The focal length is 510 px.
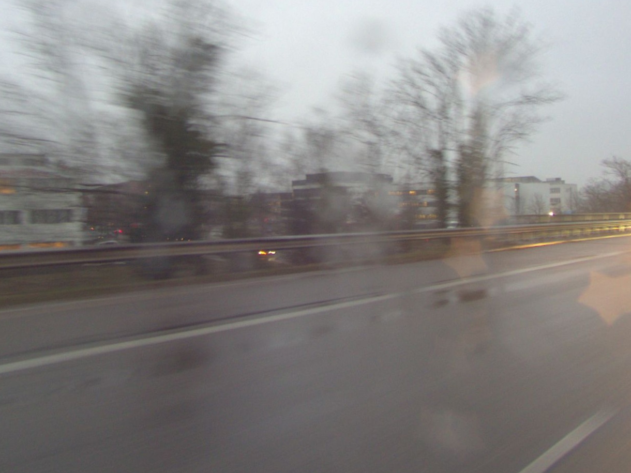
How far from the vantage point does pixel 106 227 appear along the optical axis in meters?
16.4

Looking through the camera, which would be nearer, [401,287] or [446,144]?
[401,287]

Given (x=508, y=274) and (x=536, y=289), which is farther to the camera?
(x=508, y=274)

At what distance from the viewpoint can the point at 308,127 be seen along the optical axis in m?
23.2

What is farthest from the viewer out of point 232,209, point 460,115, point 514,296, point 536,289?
point 460,115

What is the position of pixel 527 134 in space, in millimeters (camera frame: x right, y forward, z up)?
(10086, 25655, 4775)

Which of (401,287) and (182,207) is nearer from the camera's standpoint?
(401,287)

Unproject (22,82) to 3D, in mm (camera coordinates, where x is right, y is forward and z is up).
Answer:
(-8590, 14034, 4313)

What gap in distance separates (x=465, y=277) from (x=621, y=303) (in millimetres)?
3135

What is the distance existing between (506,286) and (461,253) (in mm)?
6321

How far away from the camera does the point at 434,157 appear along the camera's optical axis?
24.5 meters

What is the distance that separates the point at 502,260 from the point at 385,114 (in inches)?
489

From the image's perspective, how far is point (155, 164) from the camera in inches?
603

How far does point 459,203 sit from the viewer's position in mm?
26480

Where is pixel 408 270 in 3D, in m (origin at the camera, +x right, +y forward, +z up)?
(2.08, 12.07, -0.73)

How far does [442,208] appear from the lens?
86.5ft

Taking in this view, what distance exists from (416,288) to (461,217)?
1465 centimetres

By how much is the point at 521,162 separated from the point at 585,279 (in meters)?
17.9

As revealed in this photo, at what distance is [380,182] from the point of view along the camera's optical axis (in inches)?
984

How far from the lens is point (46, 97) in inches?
638

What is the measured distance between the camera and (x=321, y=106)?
21.7 metres

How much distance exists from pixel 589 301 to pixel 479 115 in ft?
59.2

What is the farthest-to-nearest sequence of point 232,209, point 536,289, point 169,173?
point 232,209, point 169,173, point 536,289
